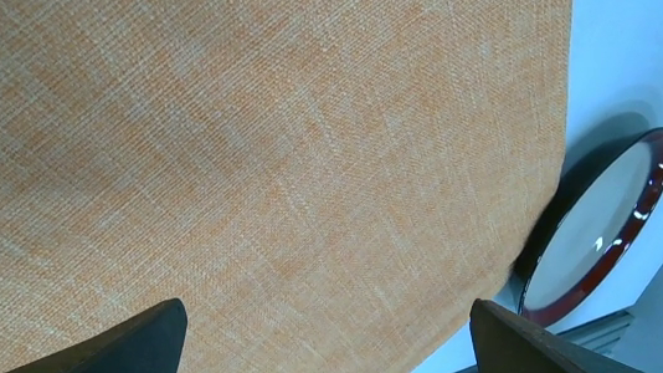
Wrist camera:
Query: With respect to the gripper, is the red-rimmed plate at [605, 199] located on the left or on the right?
Result: Confirmed: right.
Query: how far r the fingers from the cloth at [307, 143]
Result: It's 9 cm.
